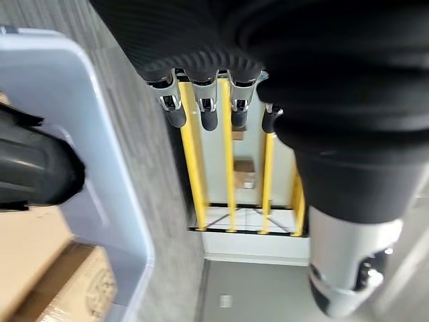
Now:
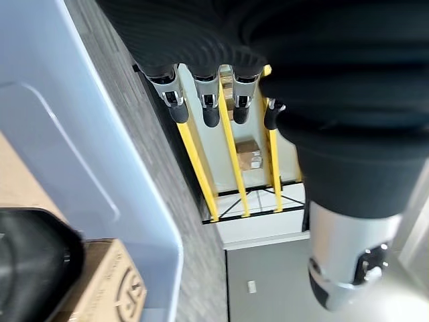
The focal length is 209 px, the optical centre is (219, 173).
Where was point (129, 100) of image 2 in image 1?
[142, 108]
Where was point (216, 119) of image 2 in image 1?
moved
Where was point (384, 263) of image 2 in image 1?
on the gripper
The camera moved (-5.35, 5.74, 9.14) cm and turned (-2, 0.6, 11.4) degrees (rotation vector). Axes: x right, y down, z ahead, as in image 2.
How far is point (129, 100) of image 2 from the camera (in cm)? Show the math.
In image 1: (142, 108)
Lens distortion: small
Without the rotation = (142, 108) rotated by (2, -0.6, -11.4) degrees = (126, 117)
Shift in y = 117 − 100 = 17 px
Pixels from centre = 117 − 173 = -56 px
Depth = (focal length × move down − pixels from centre × move ahead) ÷ shift = (209 × 5.74 − (-56) × 9.14) ÷ 17 = (1199.66 − (-511.84)) ÷ 17 = 1711.5 ÷ 17 = 100.7 cm
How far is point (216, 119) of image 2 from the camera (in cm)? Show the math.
In image 1: it moved, so can't triangulate
Depth by eye ≈ 19.2 cm
